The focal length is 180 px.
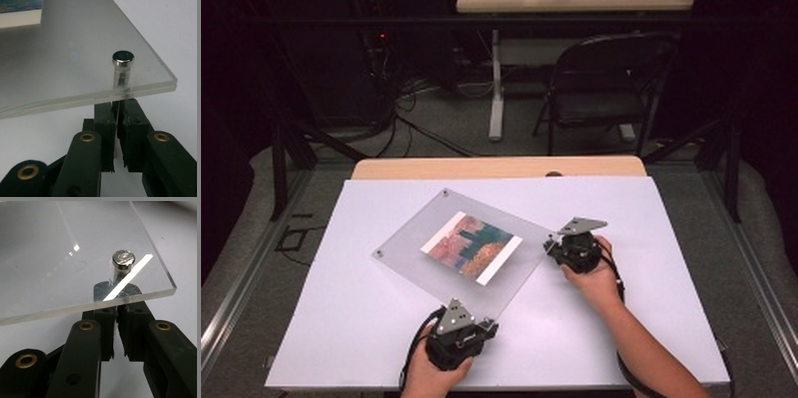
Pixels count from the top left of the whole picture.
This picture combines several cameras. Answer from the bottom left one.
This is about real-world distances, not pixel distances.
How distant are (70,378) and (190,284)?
0.153m

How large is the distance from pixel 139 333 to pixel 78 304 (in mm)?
53

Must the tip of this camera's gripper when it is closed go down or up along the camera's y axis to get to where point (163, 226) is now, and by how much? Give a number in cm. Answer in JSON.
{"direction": "up", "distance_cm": 8.4}

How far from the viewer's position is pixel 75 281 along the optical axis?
137 millimetres

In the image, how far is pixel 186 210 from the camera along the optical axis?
248 millimetres

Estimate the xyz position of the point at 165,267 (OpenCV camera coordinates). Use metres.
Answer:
(0.065, -0.032, 0.172)

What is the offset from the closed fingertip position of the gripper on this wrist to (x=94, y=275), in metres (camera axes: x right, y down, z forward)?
(-0.010, -0.015, 0.038)

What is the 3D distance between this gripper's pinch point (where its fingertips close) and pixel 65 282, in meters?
0.043

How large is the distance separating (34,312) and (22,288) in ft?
0.074

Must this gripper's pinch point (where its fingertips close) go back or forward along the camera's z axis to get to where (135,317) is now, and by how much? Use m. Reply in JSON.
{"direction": "back", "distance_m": 0.028}

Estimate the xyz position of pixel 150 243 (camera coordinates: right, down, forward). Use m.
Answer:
(0.056, -0.060, 0.189)

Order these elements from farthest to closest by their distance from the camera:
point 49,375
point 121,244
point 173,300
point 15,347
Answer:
point 121,244 → point 173,300 → point 15,347 → point 49,375

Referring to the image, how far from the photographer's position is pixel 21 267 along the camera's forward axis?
14.4cm

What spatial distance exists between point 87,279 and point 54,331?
0.157ft

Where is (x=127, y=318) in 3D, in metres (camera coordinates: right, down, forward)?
(0.014, 0.009, 0.083)

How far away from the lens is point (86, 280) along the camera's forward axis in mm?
140

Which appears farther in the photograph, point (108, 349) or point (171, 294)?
point (171, 294)

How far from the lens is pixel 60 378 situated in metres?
0.050

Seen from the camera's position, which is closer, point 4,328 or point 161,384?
point 161,384

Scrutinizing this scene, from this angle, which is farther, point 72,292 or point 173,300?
point 173,300

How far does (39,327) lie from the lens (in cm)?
12.0

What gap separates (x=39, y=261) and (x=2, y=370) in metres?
0.112

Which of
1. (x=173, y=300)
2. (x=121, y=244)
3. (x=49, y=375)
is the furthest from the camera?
(x=121, y=244)

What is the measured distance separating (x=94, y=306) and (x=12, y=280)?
82mm

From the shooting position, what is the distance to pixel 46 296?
0.396 feet

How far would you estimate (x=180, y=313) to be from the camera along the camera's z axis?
144 mm

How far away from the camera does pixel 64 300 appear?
0.122m
